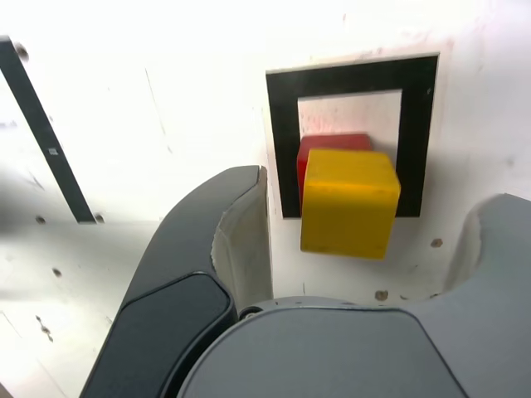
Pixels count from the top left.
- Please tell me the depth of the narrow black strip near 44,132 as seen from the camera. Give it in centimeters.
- Roughly 24.9cm.
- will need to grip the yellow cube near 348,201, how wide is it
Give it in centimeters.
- 4.0cm or so.
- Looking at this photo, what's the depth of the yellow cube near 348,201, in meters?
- Somewhere near 0.143m.
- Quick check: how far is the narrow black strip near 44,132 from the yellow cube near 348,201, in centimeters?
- That's roughly 23.9cm.
